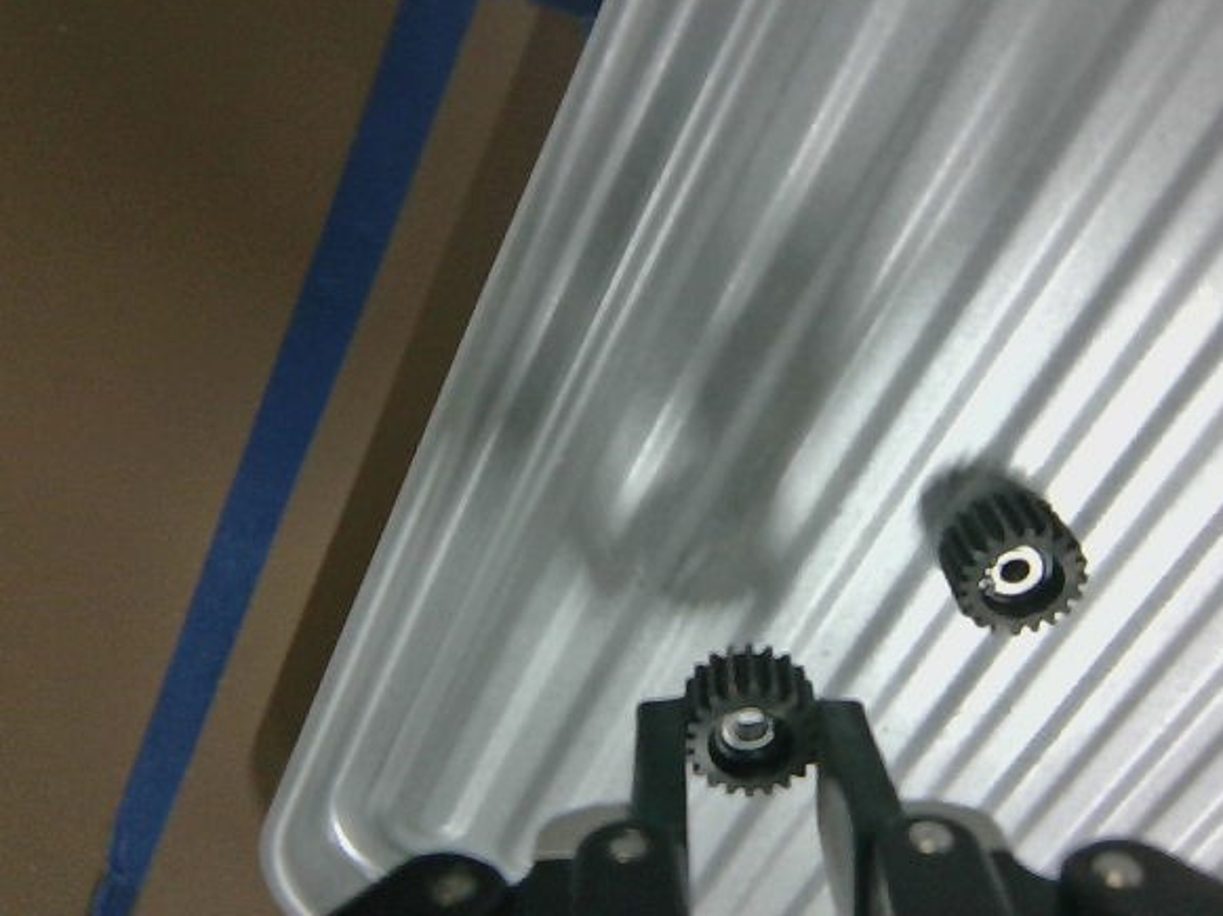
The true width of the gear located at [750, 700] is 1.9 cm.
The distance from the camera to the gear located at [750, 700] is 14.9 cm.
